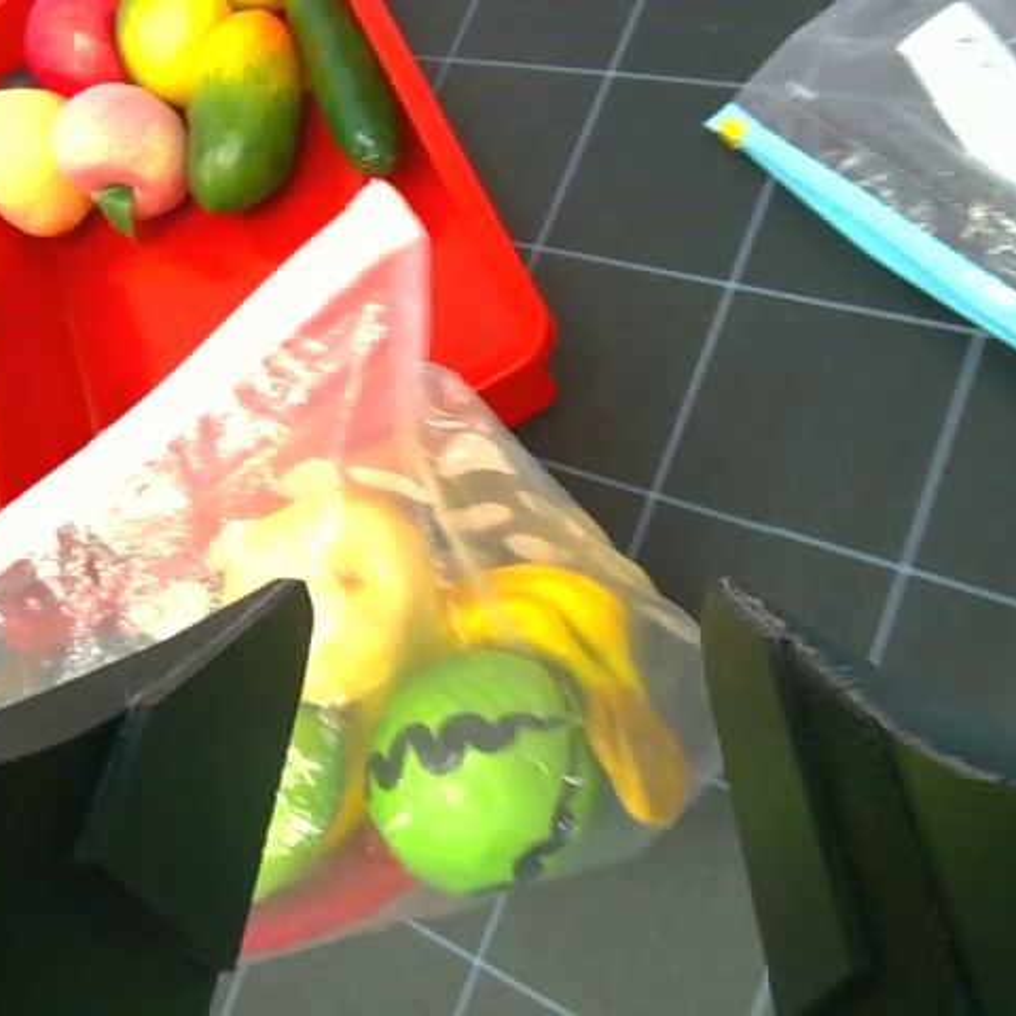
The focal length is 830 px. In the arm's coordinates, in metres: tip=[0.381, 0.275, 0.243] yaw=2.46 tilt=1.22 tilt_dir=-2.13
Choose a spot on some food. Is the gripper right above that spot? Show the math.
Food: at (244, 111)
Going straight down, the gripper lands at: (687, 712)
Gap right in the image ≈ -0.213 m
Gap up in the image ≈ 0.324 m
Image right, in the arm's axes = (cos(yaw), sin(yaw)) = (cos(2.46), sin(2.46)) = (-0.777, 0.630)
Image up, in the arm's axes = (-sin(yaw), cos(yaw)) = (-0.630, -0.777)
Move = gap right × image right + gap up × image up = -0.213 × (-0.777, 0.630) + 0.324 × (-0.630, -0.777) = (-0.039, -0.386) m
Goal = tip + move = (0.381, 0.275) + (-0.039, -0.386) = (0.342, -0.111) m
Distance to move = √((-0.039)² + (-0.386)²) = 0.388 m
Lined up (within 0.02 m)? 0.388 ≥ 0.02, so no
